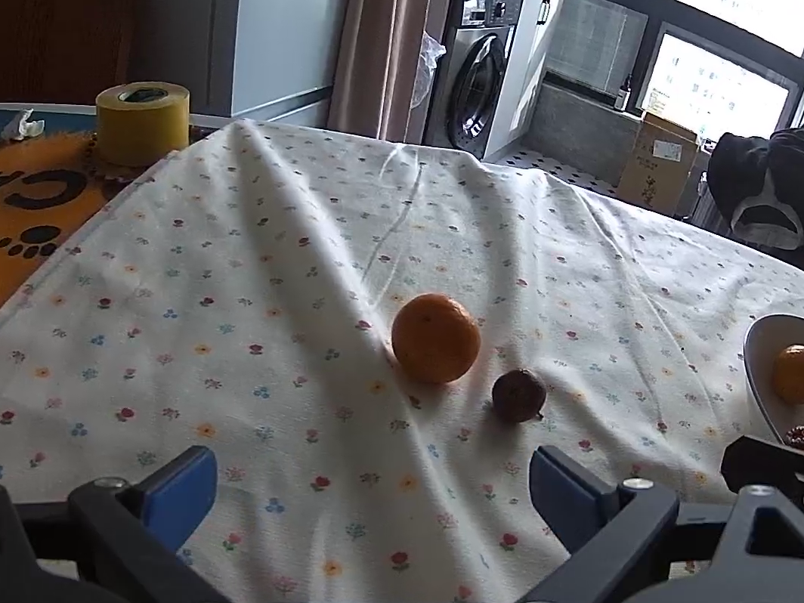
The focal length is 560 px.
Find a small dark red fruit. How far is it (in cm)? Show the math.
Position in the image: (518, 394)
Edges: (492, 406), (544, 386)
Size in the image = sqrt((544 - 492)^2 + (406 - 386)^2) = 56 px
Real size ≈ 2.6 cm
Distance = focal length * real size / size in the image = 560 * 2.6 / 56 = 26.0 cm
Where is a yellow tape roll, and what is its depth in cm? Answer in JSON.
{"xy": [142, 122], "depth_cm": 39.1}
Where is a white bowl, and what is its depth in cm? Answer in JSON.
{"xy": [760, 345], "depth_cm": 29.8}
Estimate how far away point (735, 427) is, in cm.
28.1
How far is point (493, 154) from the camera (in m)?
2.329
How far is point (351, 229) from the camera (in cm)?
37.6
